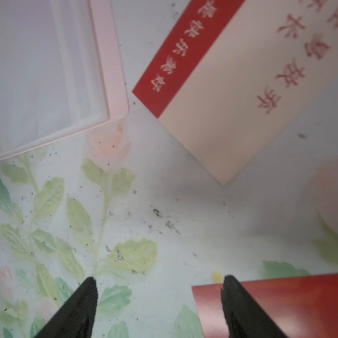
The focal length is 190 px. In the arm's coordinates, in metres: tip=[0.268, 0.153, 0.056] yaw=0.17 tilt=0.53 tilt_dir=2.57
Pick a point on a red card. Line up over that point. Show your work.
Red card: pixel (317, 304)
Where the gripper would land: (186, 243)
Gap right in the image ≈ 0.080 m
Gap up in the image ≈ -0.020 m
Image right, in the arm's axes = (cos(yaw), sin(yaw)) = (cos(0.17), sin(0.17)) = (0.986, 0.169)
Image up, in the arm's axes = (-sin(yaw), cos(yaw)) = (-0.169, 0.986)
Move = gap right * image right + gap up * image up = 0.080 * (0.986, 0.169) + (-0.020) * (-0.169, 0.986) = (0.082, -0.006) m
New position = tip + move = (0.268, 0.153) + (0.082, -0.006) = (0.350, 0.147) m
Distance to move = sqrt(0.082^2 + (-0.006)^2) = 0.082 m
Lined up to begin with (within 0.02 m)? 0.082 >= 0.02, so no
